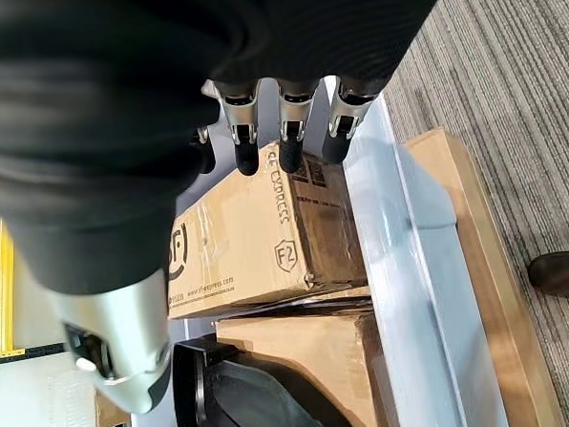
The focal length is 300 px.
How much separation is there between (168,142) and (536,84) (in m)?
0.734

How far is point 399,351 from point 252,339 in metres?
0.199

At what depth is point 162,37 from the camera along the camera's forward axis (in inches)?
1.88

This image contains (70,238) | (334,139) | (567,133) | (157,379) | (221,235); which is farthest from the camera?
(567,133)

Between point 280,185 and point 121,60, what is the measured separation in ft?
0.671

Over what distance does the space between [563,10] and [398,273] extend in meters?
0.715

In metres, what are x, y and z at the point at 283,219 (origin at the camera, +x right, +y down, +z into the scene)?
(-0.001, 0.005, 0.245)

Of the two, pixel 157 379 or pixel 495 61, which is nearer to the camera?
pixel 157 379

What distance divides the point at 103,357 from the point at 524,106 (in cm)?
73.4

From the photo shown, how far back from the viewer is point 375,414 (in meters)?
0.201

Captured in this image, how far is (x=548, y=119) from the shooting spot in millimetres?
548

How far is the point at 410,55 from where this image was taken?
2.326 feet

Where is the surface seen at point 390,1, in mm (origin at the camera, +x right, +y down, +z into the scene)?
(21, -43, 63)

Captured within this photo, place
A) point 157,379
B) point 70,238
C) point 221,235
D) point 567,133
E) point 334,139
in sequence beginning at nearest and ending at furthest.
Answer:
point 70,238 → point 157,379 → point 334,139 → point 221,235 → point 567,133

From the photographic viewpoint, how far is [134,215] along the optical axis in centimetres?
6.0

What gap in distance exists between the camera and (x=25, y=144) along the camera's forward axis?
47mm

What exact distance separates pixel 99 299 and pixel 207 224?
0.273 m

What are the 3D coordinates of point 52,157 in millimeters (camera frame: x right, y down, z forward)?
(-37, -9, 48)

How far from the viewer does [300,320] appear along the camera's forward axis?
0.861 feet

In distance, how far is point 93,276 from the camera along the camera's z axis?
64 mm

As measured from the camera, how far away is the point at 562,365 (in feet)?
1.580

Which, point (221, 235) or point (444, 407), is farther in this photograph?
point (221, 235)

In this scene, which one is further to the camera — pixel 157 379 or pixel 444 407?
pixel 444 407
